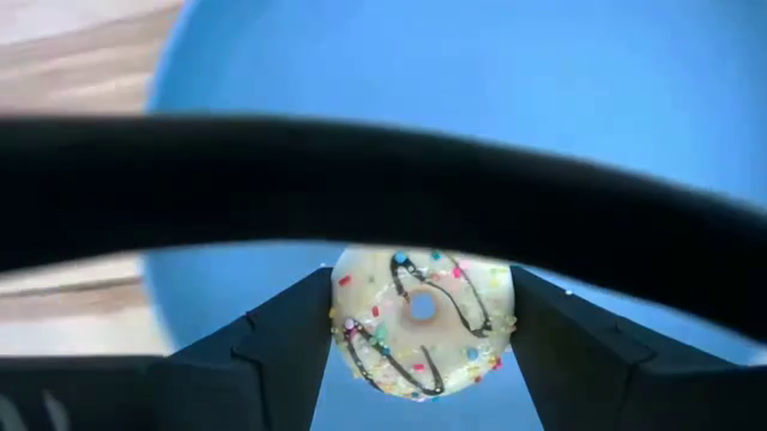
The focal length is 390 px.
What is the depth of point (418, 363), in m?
0.088
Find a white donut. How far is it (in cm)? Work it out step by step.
Position in the image: (420, 323)
Endpoints: (416, 400), (426, 251)
Span in pixels = √((426 − 416)² + (400 − 251)²) = 149 px
True span ≈ 3.5 cm
Depth = focal length × true span ÷ span in pixels = 390 × 3.5 ÷ 149 = 9.2 cm
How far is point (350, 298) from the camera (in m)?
0.089
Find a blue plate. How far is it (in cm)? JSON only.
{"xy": [599, 109], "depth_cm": 11.9}
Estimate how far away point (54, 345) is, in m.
0.147
